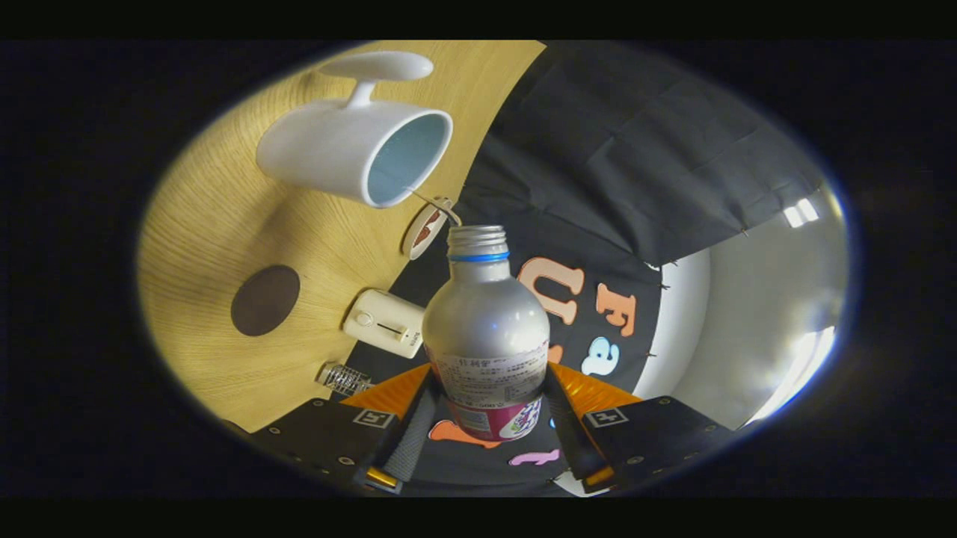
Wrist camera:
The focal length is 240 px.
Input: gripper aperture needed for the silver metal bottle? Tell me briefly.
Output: The physical width of the silver metal bottle comes out to 6.0cm.
